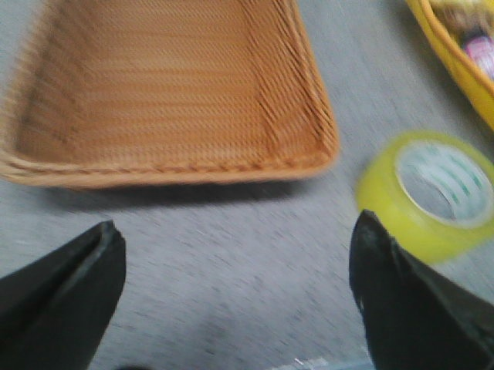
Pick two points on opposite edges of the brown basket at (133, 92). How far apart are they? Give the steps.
True span ≈ 23.4 cm
Edge pixels: (7, 94), (324, 94)
Apparent span = 324 − 7 = 317 px
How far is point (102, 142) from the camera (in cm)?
31.6
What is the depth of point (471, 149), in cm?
32.9
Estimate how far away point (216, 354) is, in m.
0.251
